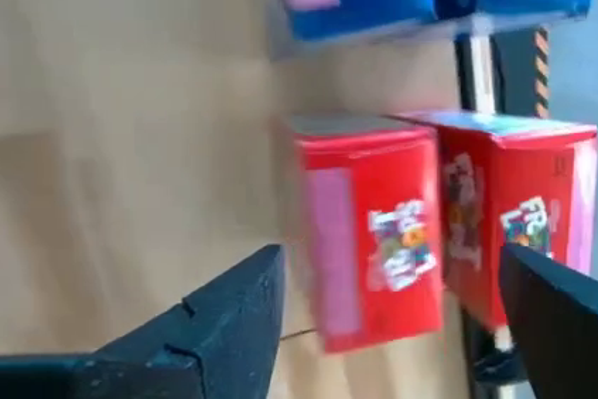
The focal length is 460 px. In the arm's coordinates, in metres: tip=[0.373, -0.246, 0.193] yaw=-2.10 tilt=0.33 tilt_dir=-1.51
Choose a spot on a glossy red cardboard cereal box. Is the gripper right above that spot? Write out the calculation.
Glossy red cardboard cereal box: pixel (368, 156)
Going straight down, the gripper lands at: (361, 226)
Gap right in the picture ≈ 0.002 m
Gap up in the picture ≈ 0.022 m
Picture right, in the arm's axes = (cos(yaw), sin(yaw)) = (cos(-2.10), sin(-2.10)) = (-0.505, -0.863)
Picture up, in the arm's axes = (-sin(yaw), cos(yaw)) = (0.863, -0.505)
Move = gap right × picture right + gap up × picture up = 0.002 × (-0.505, -0.863) + 0.022 × (0.863, -0.505) = (0.018, -0.013) m
Target = tip + move = (0.373, -0.246) + (0.018, -0.013) = (0.391, -0.259) m
Distance to move = √(0.018² + (-0.013)²) = 0.022 m
Lined up (within 0.02 m)? 0.022 ≥ 0.02, so no
